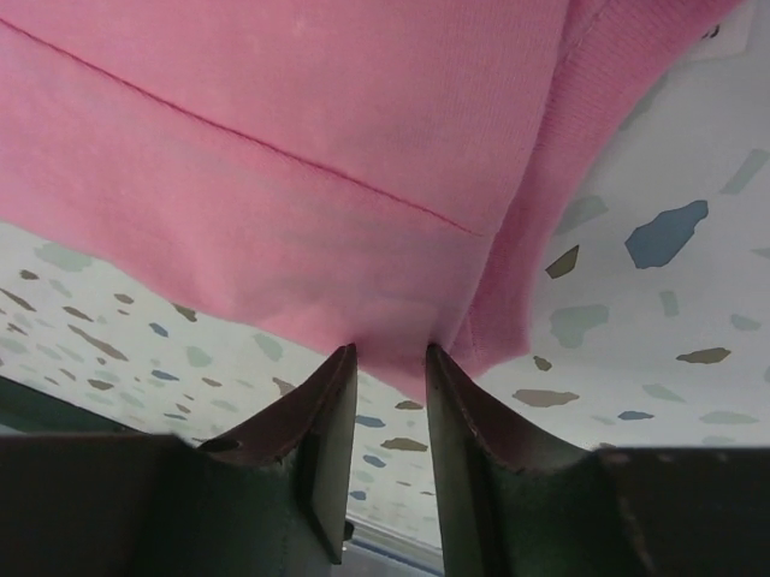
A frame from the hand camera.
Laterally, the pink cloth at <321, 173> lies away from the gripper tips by 1.5 cm to the left.
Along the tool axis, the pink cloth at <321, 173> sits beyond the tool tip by 0.9 cm.
